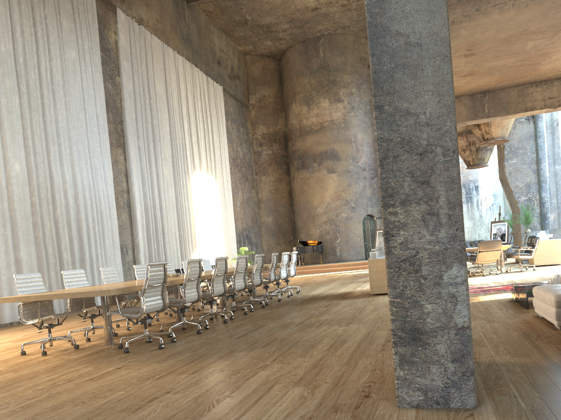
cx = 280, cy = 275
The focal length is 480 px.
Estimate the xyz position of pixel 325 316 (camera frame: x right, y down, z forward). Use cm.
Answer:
(67, 62, 717)

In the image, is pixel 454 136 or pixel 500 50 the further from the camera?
pixel 500 50

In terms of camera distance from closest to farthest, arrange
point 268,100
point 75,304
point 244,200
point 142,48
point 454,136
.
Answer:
point 454,136 < point 75,304 < point 142,48 < point 244,200 < point 268,100

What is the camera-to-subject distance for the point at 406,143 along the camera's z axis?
2.76 metres

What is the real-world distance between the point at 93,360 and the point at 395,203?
394cm

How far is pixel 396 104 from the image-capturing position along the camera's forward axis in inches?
109

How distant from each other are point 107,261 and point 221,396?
10466 millimetres

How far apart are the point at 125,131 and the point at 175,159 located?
2.77 metres

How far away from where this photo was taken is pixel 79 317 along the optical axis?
1053 cm

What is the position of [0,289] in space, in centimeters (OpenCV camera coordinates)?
(-559, 29, 962)

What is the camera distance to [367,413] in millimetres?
2814

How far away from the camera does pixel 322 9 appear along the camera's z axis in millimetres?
21153

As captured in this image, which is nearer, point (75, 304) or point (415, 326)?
point (415, 326)

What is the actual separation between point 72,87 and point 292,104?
48.4 feet

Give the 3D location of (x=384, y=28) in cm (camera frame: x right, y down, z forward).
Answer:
(59, -141, 275)

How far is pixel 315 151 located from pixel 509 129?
38.8 feet

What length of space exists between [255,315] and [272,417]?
5.21m

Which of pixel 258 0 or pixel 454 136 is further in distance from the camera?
pixel 258 0

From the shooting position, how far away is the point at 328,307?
27.1 ft

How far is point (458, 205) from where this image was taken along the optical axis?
8.85 ft

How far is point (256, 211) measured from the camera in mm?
25109

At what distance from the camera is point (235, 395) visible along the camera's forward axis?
3441mm

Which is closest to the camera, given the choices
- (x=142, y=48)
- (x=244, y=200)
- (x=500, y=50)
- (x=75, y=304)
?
(x=75, y=304)
